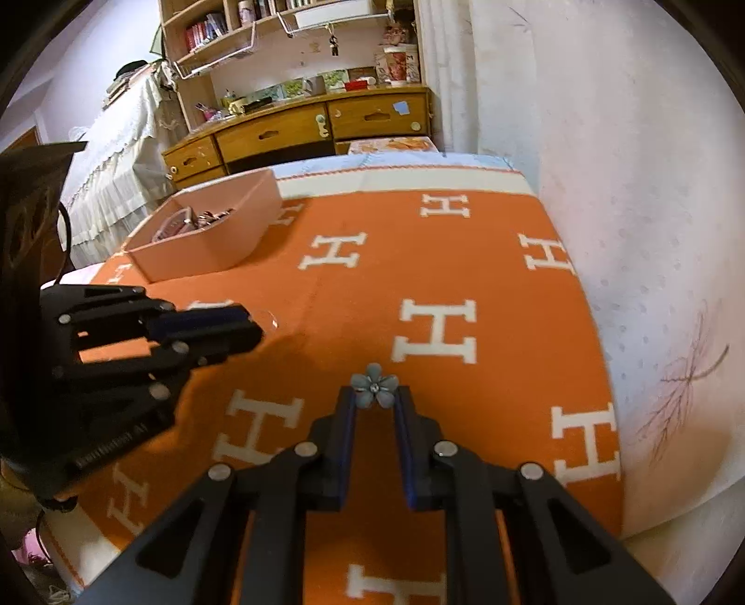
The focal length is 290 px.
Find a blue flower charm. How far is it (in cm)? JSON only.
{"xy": [371, 387], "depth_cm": 12.4}
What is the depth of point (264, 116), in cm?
79.9
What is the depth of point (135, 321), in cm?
10.9
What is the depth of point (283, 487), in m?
0.06
